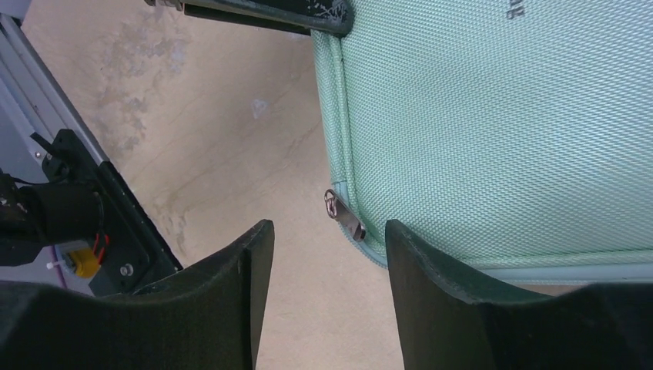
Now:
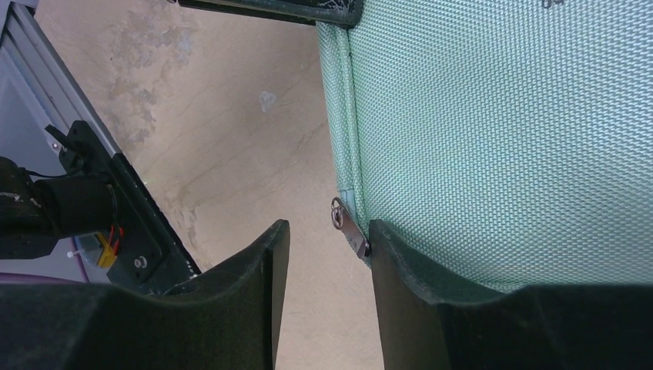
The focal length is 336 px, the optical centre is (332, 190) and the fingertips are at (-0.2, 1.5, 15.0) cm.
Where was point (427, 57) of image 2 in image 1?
[412, 61]
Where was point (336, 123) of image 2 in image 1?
[330, 121]
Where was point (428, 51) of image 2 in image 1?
[412, 55]
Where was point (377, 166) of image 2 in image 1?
[370, 159]
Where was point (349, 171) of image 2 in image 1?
[342, 165]
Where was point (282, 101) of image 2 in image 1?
[274, 108]
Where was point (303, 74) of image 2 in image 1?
[293, 83]
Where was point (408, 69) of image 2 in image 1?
[395, 72]
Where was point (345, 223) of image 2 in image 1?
[339, 212]
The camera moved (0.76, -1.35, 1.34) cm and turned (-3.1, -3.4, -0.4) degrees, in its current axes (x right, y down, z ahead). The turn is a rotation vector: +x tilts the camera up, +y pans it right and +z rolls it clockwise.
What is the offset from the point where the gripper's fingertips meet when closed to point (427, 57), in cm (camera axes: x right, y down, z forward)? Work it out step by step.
In image 1: (412, 61)
Lens distortion: small
With the camera's turn undone = (412, 61) rotated by (3.1, 3.4, 0.4) degrees = (437, 38)
Shift in y = 38 − 57 = -19 px
Pixels from centre = 38 − 190 = -152 px
Depth = (focal length × move down − pixels from centre × move ahead) / shift = (336 × (-1.35) − (-152) × 1.34) / (-19) = (-453.6 − (-203.68)) / (-19) = -249.92 / (-19) = 13.2 cm
Right of the camera = (x − centre x) × depth / focal length = (427 − 332) × 13.2 / 336 = 3.7 cm
Down from the camera = (y − centre y) × depth / focal length = (57 − 190) × 13.2 / 336 = -5.2 cm
From the fingertips = (right, down, depth) − fingertips = (3.7, -5.2, 13.2) − (-0.2, 1.5, 15.0) = (3.9, -6.7, -1.8) cm
If I closed now, would that point be between the fingertips? no
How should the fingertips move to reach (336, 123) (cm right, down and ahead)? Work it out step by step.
In image 1: (330, 121)
Lens distortion: small
With the camera's turn undone = (330, 121) rotated by (3.1, 3.4, 0.4) degrees = (351, 102)
Shift in y = 102 − 123 = -21 px
Pixels from centre = 102 − 190 = -88 px
Depth = (focal length × move down − pixels from centre × move ahead) / shift = (336 × (-1.35) − (-88) × 1.34) / (-21) = (-453.6 − (-117.92)) / (-21) = -335.68 / (-21) = 16.0 cm
Right of the camera = (x − centre x) × depth / focal length = (336 − 332) × 16.0 / 336 = 0.2 cm
Down from the camera = (y − centre y) × depth / focal length = (123 − 190) × 16.0 / 336 = -3.2 cm
From the fingertips = (right, down, depth) − fingertips = (0.2, -3.2, 16.0) − (-0.2, 1.5, 15.0) = (0.4, -4.7, 1.0) cm
If I closed now, would that point be between the fingertips? no
